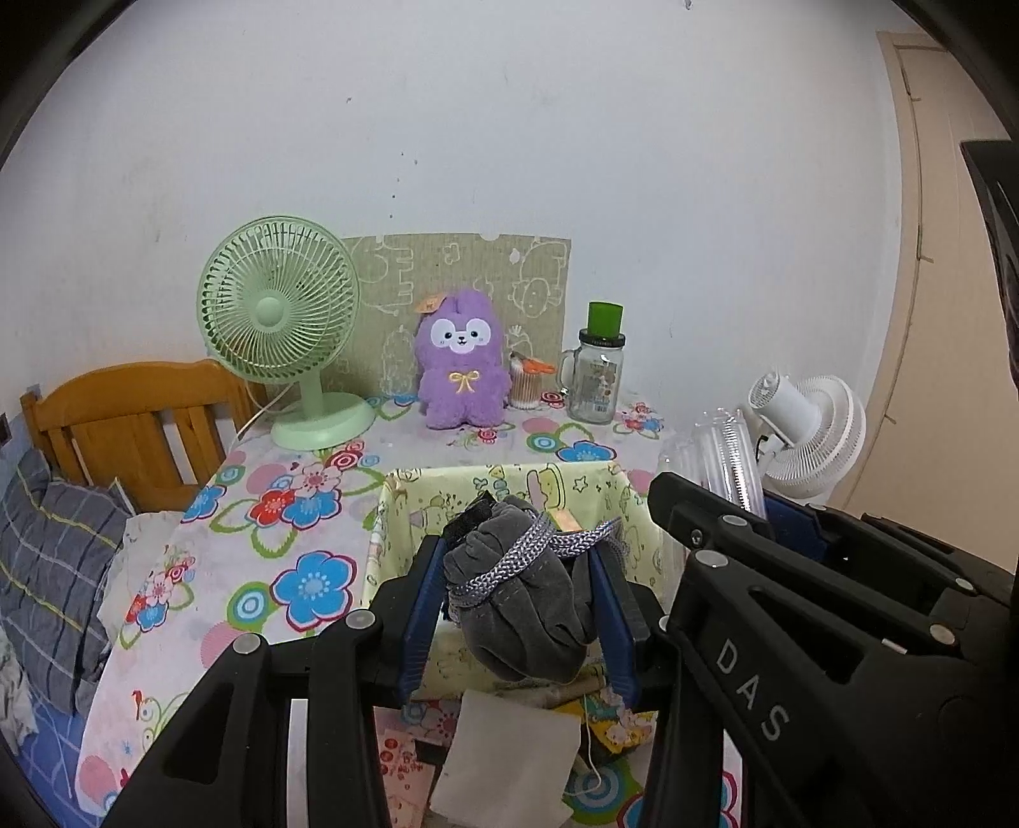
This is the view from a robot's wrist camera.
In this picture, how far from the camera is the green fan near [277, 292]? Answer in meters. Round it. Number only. 0.36
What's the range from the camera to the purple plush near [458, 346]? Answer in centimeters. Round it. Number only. 56
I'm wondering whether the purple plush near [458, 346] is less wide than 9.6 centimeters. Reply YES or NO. NO
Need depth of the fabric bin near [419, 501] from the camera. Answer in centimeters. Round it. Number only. 31
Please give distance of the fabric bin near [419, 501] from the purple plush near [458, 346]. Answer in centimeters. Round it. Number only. 31
